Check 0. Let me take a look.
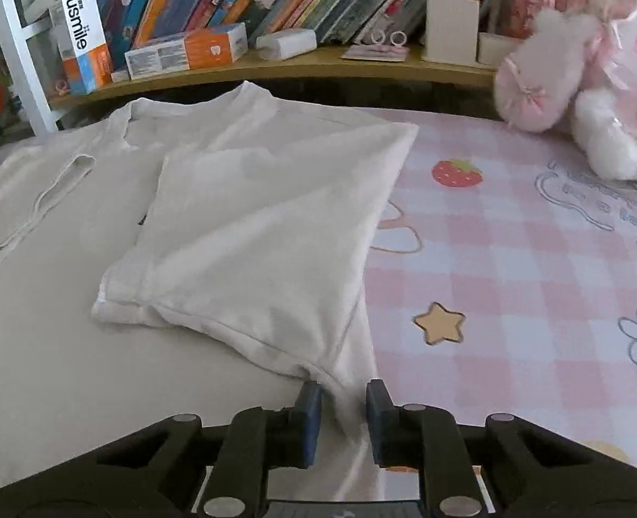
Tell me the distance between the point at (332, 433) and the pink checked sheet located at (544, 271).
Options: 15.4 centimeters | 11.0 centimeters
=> 15.4 centimeters
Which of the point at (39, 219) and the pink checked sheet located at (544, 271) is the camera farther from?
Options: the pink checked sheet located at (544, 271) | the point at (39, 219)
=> the point at (39, 219)
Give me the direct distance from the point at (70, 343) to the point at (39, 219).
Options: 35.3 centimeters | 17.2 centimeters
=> 17.2 centimeters
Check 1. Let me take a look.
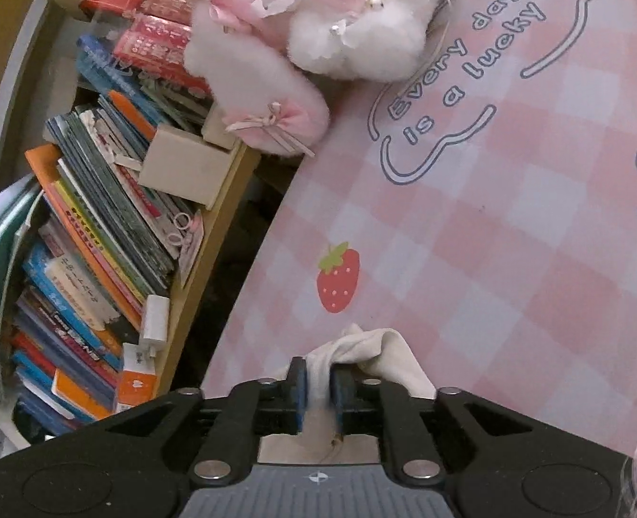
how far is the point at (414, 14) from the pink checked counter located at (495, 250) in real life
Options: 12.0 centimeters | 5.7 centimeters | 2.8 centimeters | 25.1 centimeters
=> 12.0 centimeters
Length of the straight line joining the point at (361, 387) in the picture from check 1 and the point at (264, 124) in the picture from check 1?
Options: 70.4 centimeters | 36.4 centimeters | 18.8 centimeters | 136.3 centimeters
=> 18.8 centimeters
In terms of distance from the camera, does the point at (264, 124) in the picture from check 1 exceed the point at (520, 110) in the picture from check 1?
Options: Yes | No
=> Yes
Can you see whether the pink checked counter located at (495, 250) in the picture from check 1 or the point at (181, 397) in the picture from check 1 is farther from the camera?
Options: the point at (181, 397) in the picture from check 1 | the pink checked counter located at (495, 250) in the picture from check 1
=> the pink checked counter located at (495, 250) in the picture from check 1
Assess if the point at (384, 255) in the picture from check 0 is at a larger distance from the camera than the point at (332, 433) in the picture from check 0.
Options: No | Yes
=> Yes
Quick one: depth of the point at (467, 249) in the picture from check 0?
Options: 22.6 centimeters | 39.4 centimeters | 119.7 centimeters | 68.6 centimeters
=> 22.6 centimeters
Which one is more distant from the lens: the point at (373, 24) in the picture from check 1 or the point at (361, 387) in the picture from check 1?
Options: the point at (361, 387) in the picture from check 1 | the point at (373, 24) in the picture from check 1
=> the point at (373, 24) in the picture from check 1
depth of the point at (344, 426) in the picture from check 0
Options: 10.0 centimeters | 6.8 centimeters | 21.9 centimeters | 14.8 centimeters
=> 14.8 centimeters
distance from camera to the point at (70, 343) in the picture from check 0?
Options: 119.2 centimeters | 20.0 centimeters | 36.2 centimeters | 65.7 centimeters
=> 20.0 centimeters
